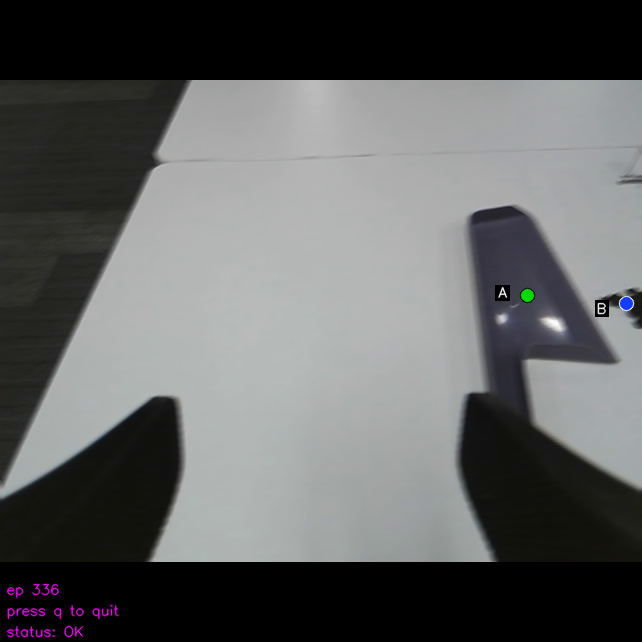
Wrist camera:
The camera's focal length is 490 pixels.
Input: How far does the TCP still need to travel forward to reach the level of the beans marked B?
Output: Approx. 32.7 centimetres.
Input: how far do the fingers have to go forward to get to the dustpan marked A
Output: 33.3 centimetres.
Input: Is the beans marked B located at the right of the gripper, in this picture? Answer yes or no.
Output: yes
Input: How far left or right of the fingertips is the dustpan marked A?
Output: Roughly 20.0 centimetres right.
